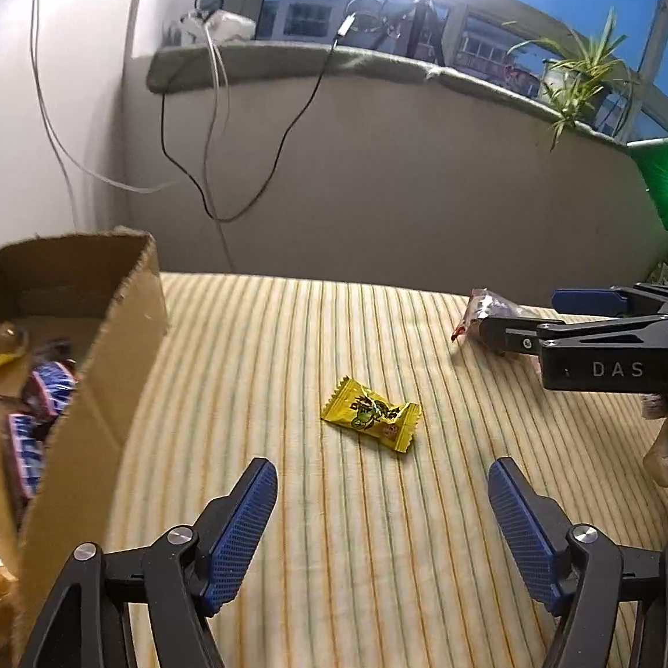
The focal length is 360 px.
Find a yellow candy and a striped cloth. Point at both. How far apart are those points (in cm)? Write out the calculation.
Yellow candy: at (371, 414), depth ≈ 18.2 cm
Striped cloth: at (332, 565), depth ≈ 13.5 cm
Gap across the image ≈ 6.2 cm
Depth gap = 18.2 - 13.5 = 4.7 cm
Total distance = √(gap across the image² + depth gap²) = √(6.2² + 4.7²) = 7.8 cm
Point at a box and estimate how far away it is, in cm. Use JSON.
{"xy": [99, 355], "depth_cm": 10.8}
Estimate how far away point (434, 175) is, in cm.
51.9
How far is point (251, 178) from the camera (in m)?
0.474
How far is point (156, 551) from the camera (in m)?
0.063
